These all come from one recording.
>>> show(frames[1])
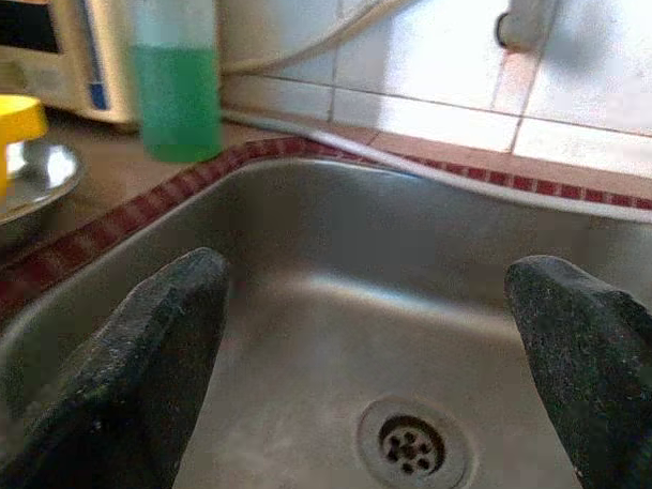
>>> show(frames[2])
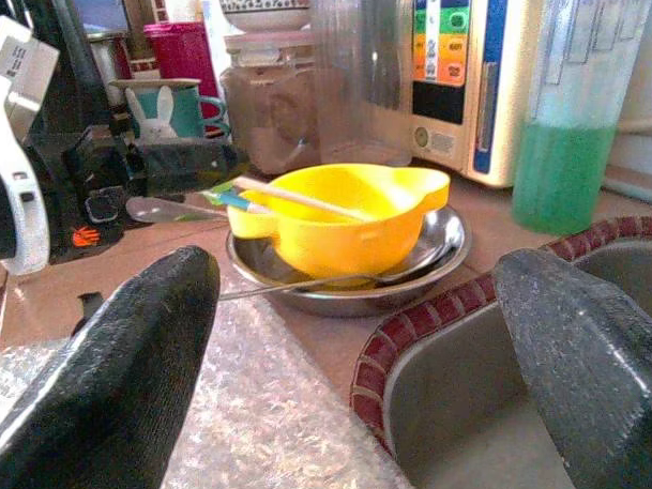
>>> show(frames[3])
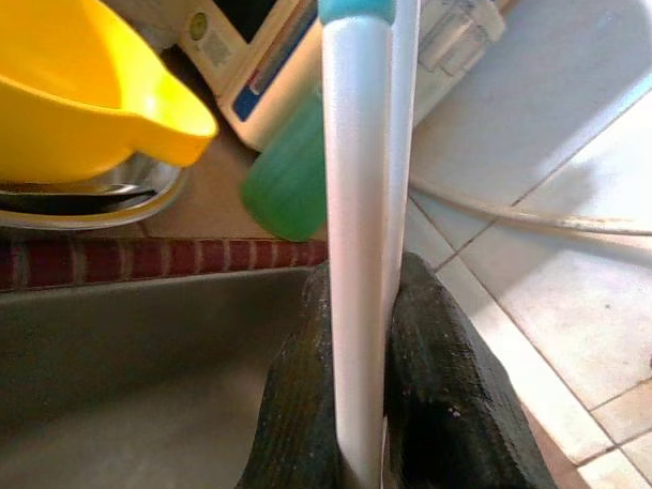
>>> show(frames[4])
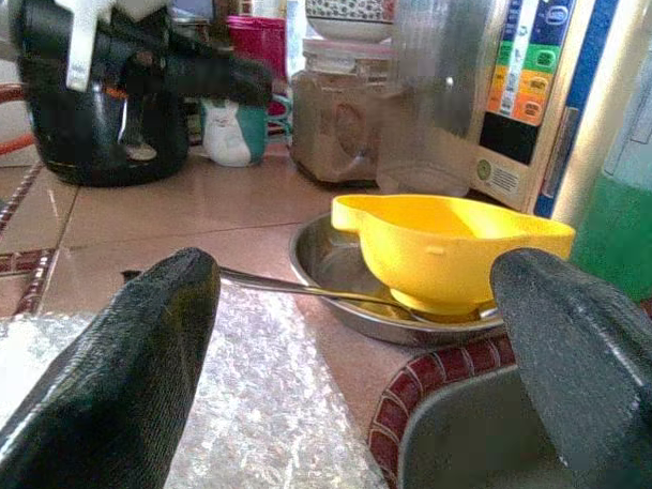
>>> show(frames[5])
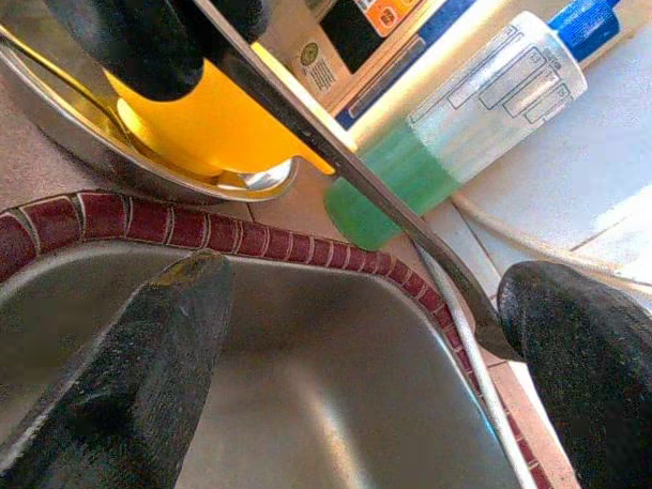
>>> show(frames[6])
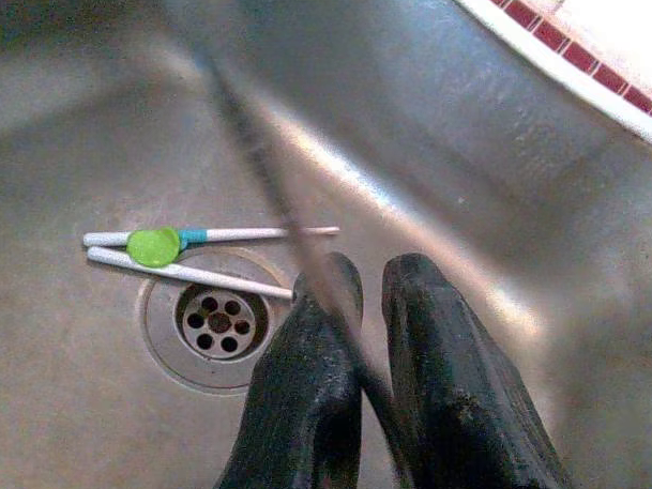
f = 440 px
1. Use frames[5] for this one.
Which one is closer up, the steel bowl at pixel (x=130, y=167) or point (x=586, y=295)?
Point (x=586, y=295).
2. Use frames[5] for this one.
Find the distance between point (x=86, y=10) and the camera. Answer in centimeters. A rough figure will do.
7 centimetres.
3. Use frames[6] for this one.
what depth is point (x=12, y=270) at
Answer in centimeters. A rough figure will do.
21 centimetres.
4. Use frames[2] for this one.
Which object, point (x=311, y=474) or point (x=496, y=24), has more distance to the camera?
Point (x=496, y=24).
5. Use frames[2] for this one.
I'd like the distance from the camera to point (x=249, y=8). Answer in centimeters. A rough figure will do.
40 centimetres.
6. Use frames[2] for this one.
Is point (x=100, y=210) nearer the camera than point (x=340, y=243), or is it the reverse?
Point (x=100, y=210).
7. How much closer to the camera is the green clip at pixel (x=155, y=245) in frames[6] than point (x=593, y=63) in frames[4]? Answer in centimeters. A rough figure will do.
5 centimetres.
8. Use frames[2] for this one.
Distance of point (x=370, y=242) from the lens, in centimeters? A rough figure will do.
24 centimetres.
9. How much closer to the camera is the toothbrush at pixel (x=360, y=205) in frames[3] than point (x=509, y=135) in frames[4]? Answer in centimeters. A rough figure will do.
32 centimetres.
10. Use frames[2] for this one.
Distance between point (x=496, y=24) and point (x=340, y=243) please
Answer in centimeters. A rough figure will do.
21 centimetres.
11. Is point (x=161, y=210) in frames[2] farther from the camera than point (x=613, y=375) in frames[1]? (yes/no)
Yes.
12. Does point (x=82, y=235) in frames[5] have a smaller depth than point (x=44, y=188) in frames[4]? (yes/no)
Yes.
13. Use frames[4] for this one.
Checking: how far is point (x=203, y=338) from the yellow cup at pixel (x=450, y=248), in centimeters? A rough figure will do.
17 centimetres.
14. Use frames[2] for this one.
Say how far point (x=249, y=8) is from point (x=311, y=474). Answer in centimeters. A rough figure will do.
40 centimetres.
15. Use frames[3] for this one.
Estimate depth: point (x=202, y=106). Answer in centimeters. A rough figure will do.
19 centimetres.
